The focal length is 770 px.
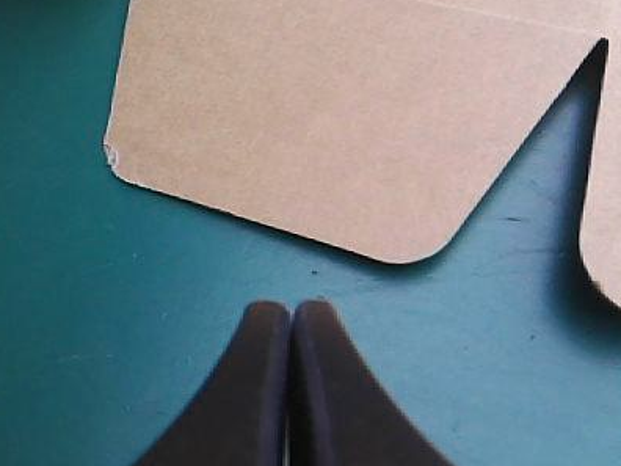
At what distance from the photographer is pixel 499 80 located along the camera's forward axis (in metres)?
0.27

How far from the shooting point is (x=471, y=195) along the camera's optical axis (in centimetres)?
25.7

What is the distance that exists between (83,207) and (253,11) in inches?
3.88

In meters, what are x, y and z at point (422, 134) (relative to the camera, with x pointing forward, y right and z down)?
(0.266, 0.039, -0.034)

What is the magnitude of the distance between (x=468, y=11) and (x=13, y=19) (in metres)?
0.17

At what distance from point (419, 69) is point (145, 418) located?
0.491 ft

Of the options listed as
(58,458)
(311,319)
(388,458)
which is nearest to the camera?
(388,458)

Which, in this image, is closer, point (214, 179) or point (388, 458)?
point (388, 458)

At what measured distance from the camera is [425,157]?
0.26 m

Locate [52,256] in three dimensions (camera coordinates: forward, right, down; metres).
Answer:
(0.253, -0.084, 0.008)

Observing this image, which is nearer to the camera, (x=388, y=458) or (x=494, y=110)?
(x=388, y=458)

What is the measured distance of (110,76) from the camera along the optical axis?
28.1cm

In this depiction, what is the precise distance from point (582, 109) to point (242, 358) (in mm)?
208

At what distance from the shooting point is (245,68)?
279 millimetres

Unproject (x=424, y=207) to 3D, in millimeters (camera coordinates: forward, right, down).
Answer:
(255, 37, -8)

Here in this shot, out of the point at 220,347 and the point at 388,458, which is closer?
the point at 388,458

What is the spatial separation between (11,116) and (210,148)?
0.07m

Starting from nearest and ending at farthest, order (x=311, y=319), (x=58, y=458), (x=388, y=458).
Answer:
(x=388, y=458)
(x=311, y=319)
(x=58, y=458)

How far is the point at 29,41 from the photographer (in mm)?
288

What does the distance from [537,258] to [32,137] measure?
17.6 centimetres

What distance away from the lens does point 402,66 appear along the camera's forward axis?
27.8 centimetres

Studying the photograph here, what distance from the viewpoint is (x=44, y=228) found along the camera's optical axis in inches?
10.12

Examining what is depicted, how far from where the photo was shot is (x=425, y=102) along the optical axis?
0.27m
